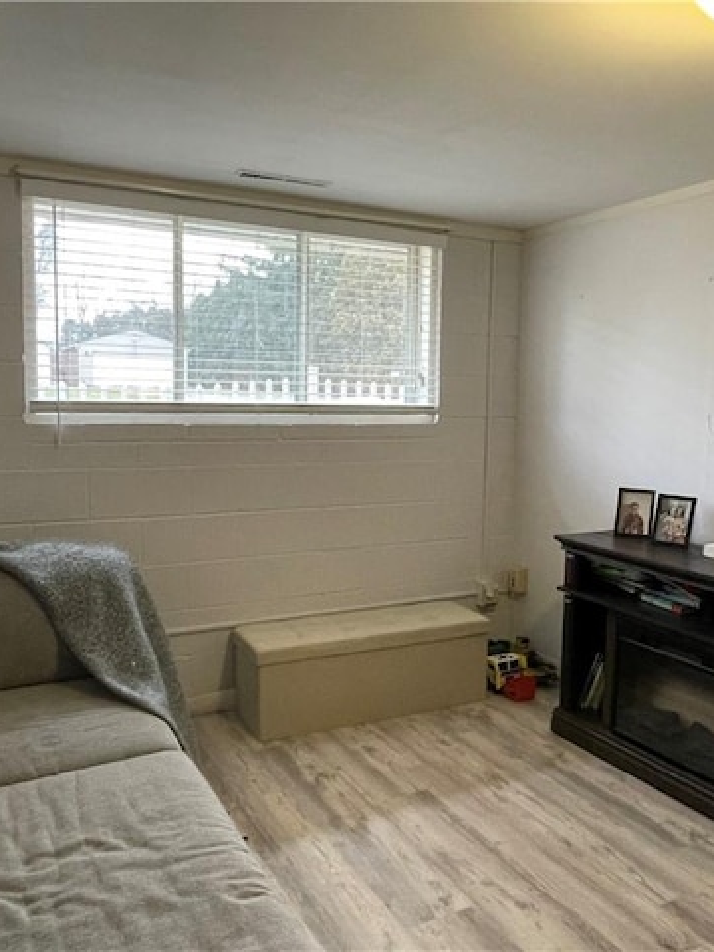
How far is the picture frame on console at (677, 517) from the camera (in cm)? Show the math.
Edges: (679, 495), (670, 546)
True size ≈ 20.2 cm
Size in the image = sqrt((679 - 670)^2 + (546 - 495)^2) = 52 px
Focal length ≈ 810 px
Distance = focal length * true size / size in the image = 810 * 20.2 / 52 = 314.7 cm
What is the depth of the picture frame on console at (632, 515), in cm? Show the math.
Edges: (637, 488), (631, 538)
True size ≈ 20.8 cm
Size in the image = sqrt((637 - 631)^2 + (538 - 488)^2) = 50 px
Distance = focal length * true size / size in the image = 810 * 20.8 / 50 = 337.0 cm
